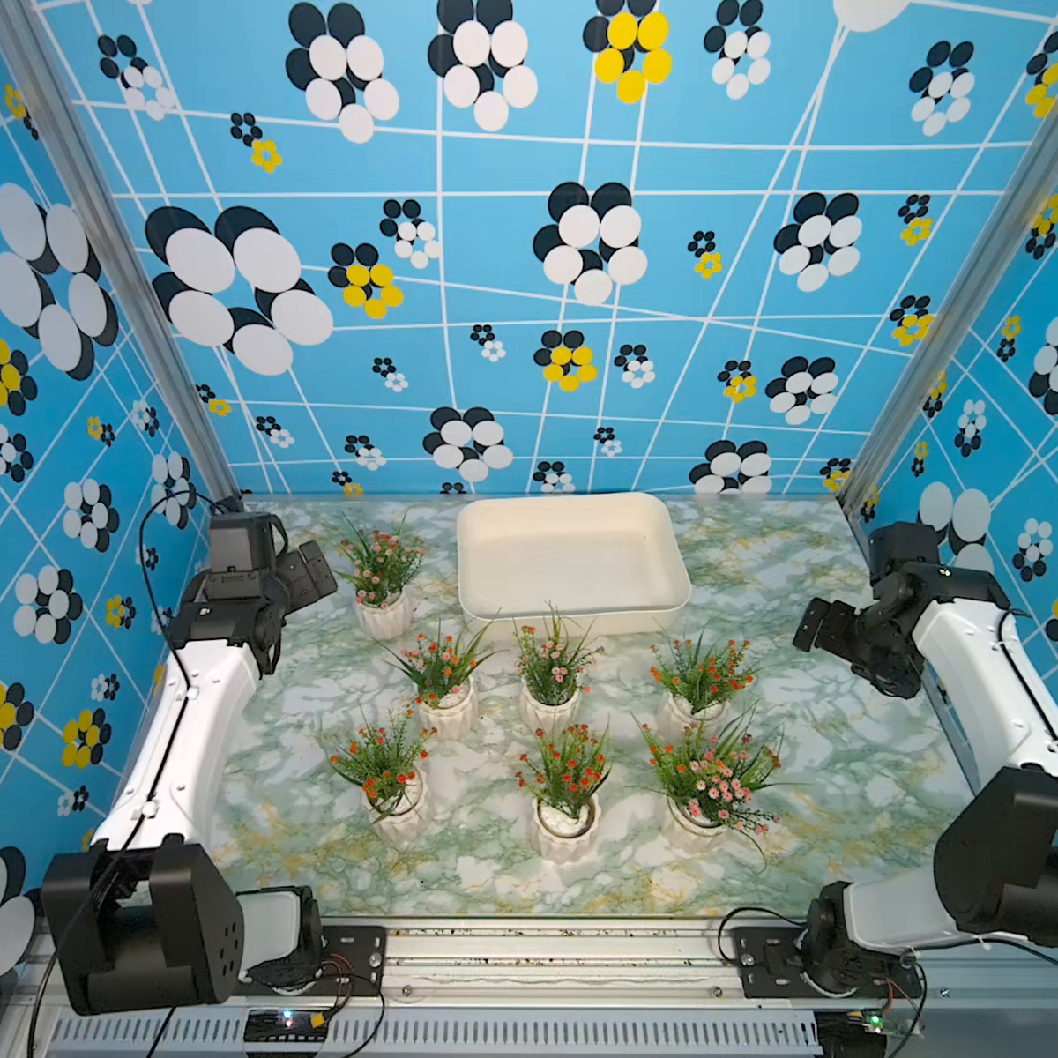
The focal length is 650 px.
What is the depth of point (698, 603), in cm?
108.0
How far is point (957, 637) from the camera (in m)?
0.540
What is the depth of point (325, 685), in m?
0.987
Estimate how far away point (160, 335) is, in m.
0.974
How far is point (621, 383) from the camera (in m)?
1.088
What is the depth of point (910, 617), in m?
0.599
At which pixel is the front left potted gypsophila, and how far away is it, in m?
(387, 763), 0.787 m
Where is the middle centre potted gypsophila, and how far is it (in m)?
(552, 661), 0.859 m
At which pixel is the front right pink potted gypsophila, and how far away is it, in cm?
(711, 780), 73.4 cm
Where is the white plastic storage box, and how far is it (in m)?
(614, 562), 1.151 m
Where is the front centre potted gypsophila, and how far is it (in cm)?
(568, 772), 74.4 cm
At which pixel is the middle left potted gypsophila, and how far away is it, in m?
(442, 667), 0.850 m
